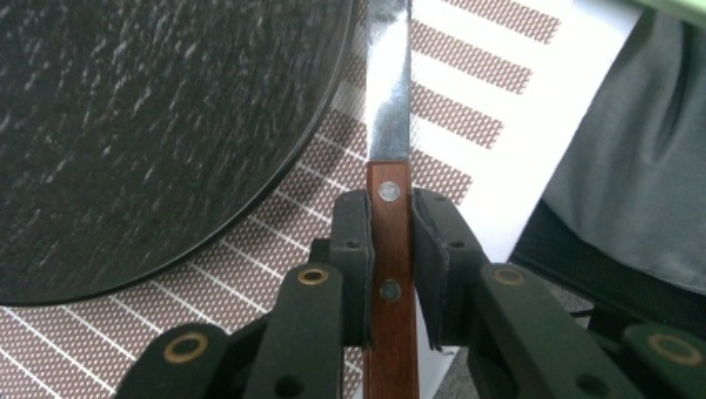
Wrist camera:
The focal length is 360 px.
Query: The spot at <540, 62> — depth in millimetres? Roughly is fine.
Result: Roughly 129 mm.
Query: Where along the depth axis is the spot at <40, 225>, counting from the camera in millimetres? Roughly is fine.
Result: Roughly 121 mm.
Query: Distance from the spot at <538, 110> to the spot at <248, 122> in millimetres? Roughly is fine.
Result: Roughly 100 mm.
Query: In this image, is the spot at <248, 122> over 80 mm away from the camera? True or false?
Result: True.
